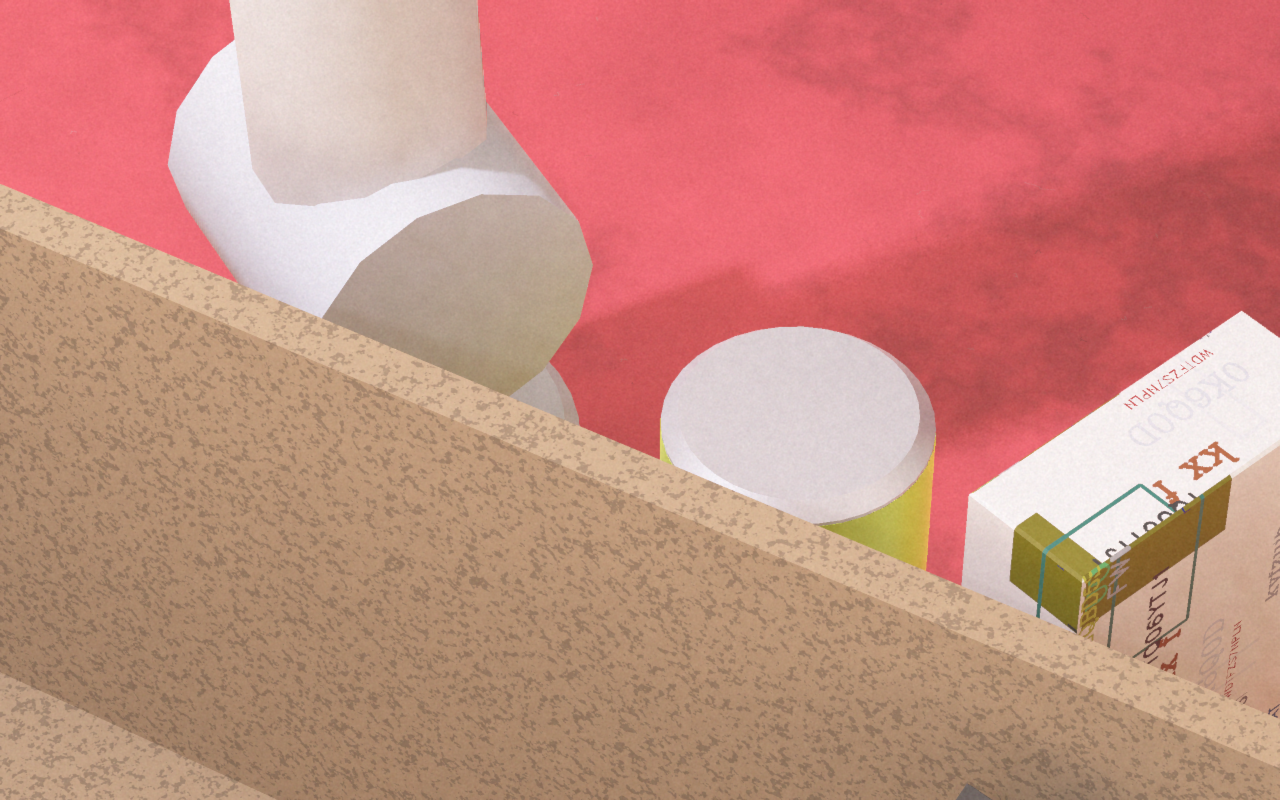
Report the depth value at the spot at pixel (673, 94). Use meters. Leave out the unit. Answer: 1.43
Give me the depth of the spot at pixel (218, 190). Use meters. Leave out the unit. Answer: 1.22
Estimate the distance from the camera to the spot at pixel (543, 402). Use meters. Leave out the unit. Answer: 1.29
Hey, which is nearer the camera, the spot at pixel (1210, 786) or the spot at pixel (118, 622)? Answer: spot at pixel (1210, 786)
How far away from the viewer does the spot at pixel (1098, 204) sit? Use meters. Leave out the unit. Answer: 1.40
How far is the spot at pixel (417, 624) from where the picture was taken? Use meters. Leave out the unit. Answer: 1.16
